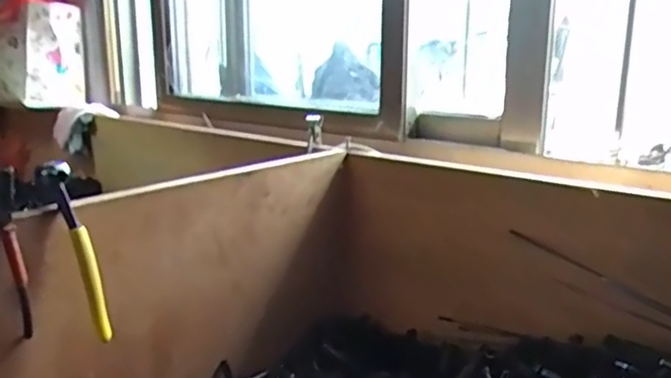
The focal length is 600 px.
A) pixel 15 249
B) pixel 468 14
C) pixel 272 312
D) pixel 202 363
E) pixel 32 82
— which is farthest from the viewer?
pixel 32 82

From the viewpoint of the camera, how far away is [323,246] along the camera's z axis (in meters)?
0.832

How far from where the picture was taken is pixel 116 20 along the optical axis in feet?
4.889

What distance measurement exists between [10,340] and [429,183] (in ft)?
1.702

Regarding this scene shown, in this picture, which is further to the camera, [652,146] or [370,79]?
[370,79]

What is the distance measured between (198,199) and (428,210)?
0.311 metres

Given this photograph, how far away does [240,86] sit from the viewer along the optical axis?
1218mm

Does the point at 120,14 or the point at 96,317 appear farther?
the point at 120,14

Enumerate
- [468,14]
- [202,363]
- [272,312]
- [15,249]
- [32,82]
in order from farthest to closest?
[32,82]
[468,14]
[272,312]
[202,363]
[15,249]

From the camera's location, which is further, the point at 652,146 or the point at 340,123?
the point at 340,123

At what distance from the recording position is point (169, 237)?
0.628 m

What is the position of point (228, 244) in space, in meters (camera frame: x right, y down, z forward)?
(-0.127, 0.066, 0.716)

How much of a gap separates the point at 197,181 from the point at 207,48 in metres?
0.922

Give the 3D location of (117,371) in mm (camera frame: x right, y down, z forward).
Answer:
(-223, 187, 614)

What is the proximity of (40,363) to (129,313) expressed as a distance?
8.9 cm

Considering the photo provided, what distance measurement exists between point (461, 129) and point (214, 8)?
33.62 inches

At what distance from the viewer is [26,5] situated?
137.2 centimetres

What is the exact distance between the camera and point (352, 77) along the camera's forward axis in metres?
1.017

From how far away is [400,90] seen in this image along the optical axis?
36.84 inches

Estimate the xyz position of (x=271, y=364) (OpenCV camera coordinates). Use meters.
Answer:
(-0.086, 0.234, 0.800)

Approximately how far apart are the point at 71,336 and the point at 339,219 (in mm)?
385

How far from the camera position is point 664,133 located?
0.865 metres

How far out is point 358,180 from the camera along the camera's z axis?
2.772ft
